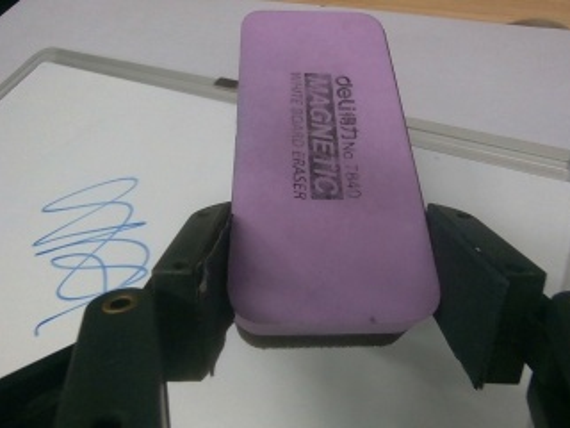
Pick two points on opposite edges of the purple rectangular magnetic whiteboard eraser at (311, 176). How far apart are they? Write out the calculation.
True span: about 4.6 cm
Edges: (234, 176), (415, 176)
Span in the image = 415 - 234 = 181 px
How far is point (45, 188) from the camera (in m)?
0.256
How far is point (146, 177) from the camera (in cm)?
23.7
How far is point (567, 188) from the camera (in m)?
0.170
